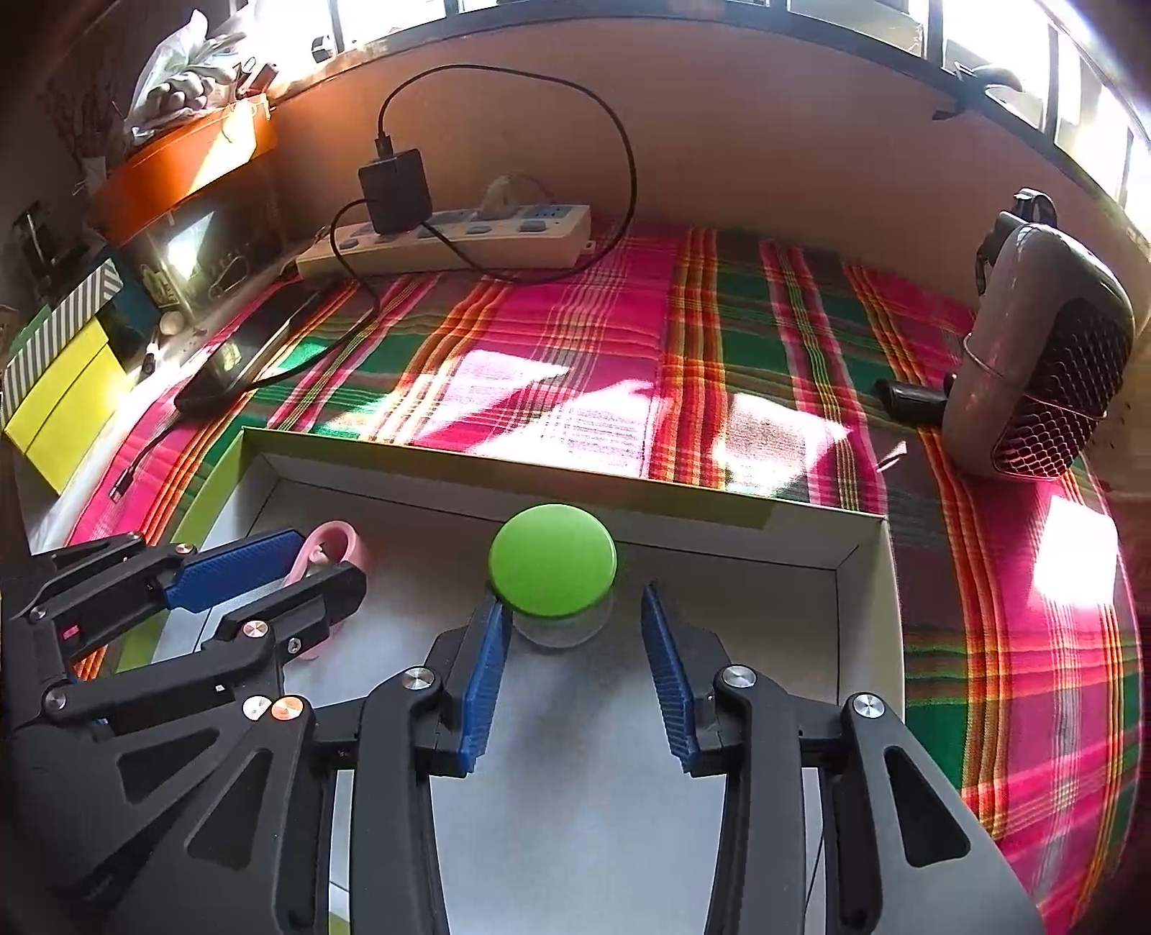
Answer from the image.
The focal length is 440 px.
**Question:** Going by the picture, should the pink clip be shifted left or right to make it less off-centre?
**Answer:** right

**Question:** Sorting the green-domed button at 553,557 and the pink clip by pixel x in ascending order, which comes first, the green-domed button at 553,557 or the pink clip?
**Answer:** the pink clip

